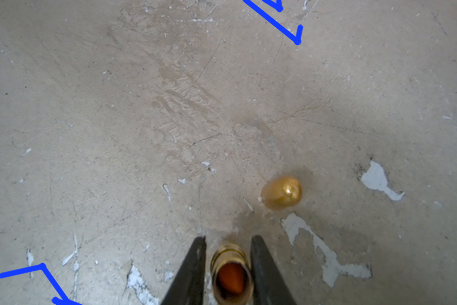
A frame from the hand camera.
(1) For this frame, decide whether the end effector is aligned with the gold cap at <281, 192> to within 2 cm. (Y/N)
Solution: N.
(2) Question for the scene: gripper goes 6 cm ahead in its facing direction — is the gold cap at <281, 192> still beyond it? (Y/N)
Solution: N.
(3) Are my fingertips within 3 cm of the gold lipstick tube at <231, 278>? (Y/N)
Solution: Y.
